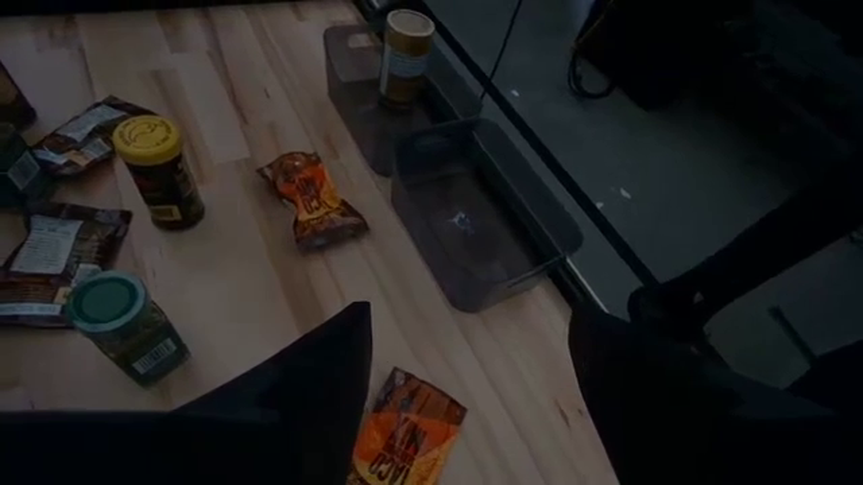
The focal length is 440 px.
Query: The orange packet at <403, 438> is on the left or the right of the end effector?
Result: Left.
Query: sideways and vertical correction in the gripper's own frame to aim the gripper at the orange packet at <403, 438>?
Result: Left: 3.7 cm / down: 22.2 cm.
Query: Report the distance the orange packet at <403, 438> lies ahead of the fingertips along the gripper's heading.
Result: About 18.9 cm.
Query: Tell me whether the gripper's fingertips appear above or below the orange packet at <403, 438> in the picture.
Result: Above.
